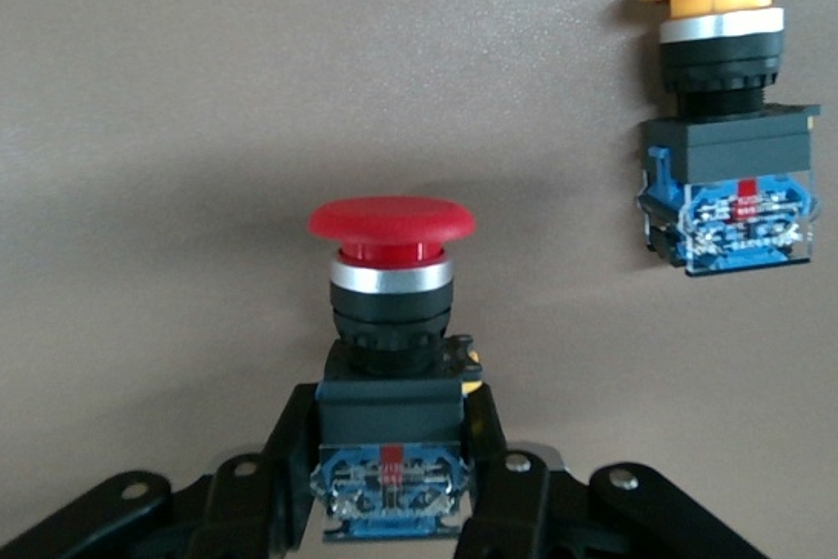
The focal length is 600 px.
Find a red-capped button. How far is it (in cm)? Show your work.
Pixel: (389, 234)
Opposite edges: (318, 236), (473, 228)
Apparent size = sqrt((473 - 318)**2 + (236 - 228)**2) = 155 px
Real size ~ 3.4 cm
Depth = focal length * real size / apparent size = 600 * 3.4 / 155 = 13.2 cm
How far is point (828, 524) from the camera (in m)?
0.188
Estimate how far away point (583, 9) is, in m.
0.164
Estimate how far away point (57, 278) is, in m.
0.169
